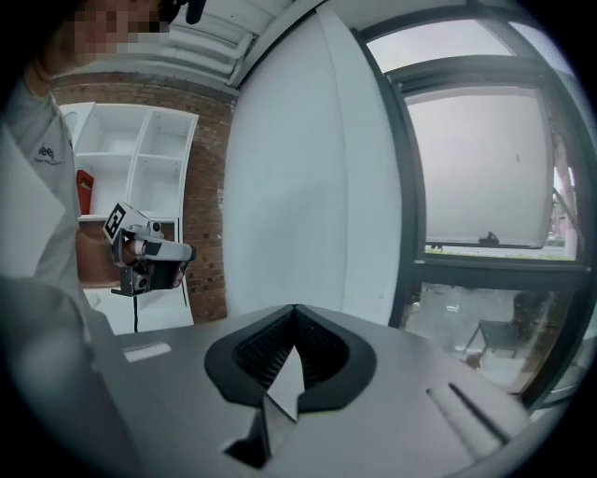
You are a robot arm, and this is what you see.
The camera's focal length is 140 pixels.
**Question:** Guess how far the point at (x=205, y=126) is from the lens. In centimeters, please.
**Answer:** ~87.1cm.

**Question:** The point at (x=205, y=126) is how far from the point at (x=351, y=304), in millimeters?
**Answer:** ~1512mm.

